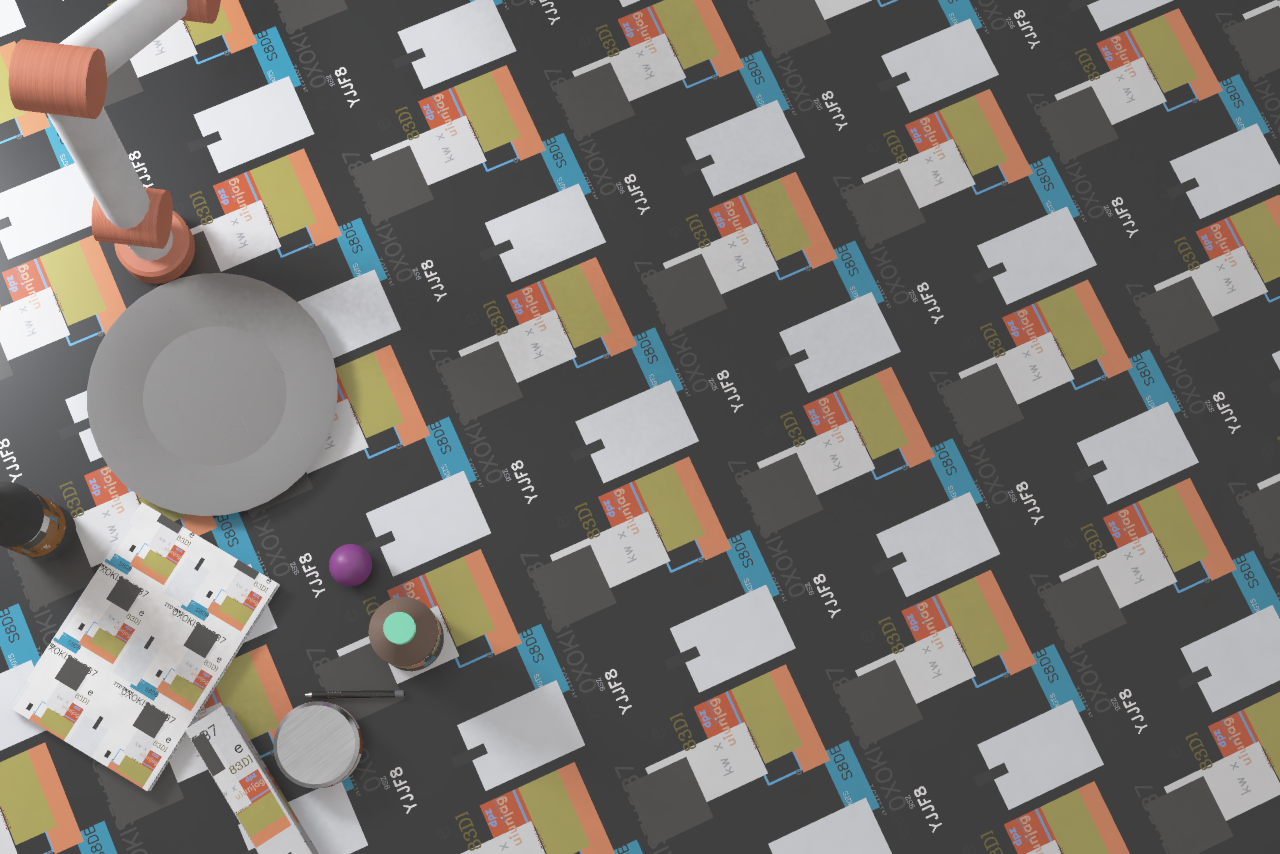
What is the distance between the can at (x=318, y=745) and the book at (x=144, y=647), measured point to point?
A. 0.43m
B. 0.10m
C. 0.21m
D. 0.91m
C. 0.21m
What is the distance between the pen at (x=355, y=694) and the bottle at (x=406, y=634), measured point to point?
A. 0.24m
B. 0.39m
C. 0.15m
C. 0.15m
What is the distance between point (x=109, y=650) and point (x=1028, y=185), measured point to point?
A. 1.08m
B. 0.44m
C. 0.69m
D. 1.70m
A. 1.08m
What is the distance between point (x=365, y=322) and point (x=582, y=659), measured point to point?
A. 0.24m
B. 0.42m
C. 0.14m
B. 0.42m
What is the distance between point (x=82, y=746) and point (x=833, y=378), measured point to point?
A. 0.85m
B. 0.43m
C. 3.37m
D. 1.70m
A. 0.85m
